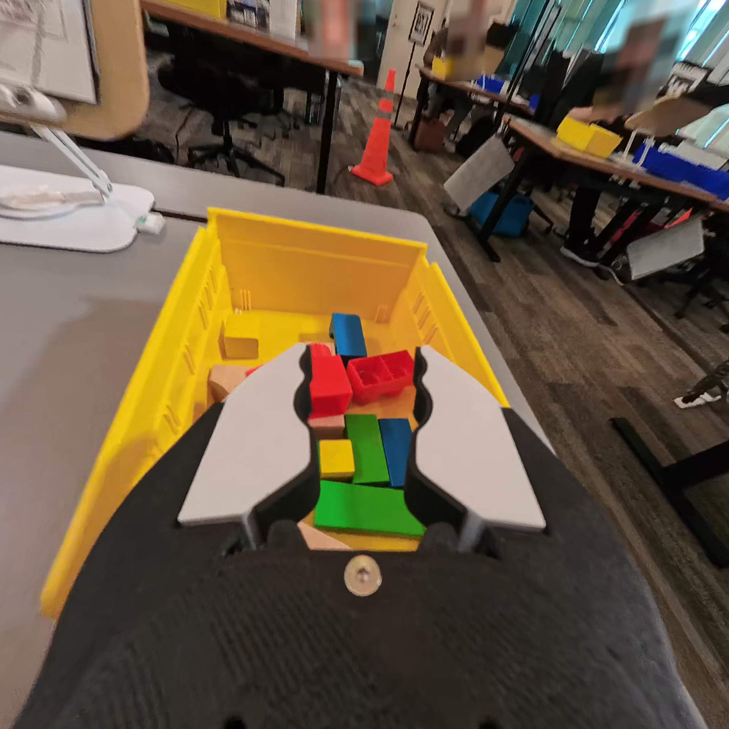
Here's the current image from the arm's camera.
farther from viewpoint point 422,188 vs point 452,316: point 422,188
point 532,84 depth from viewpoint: 3.16m
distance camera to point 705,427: 1.51m
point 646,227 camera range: 2.56m
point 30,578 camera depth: 0.17m
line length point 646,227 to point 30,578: 3.71m
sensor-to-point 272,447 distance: 0.08m
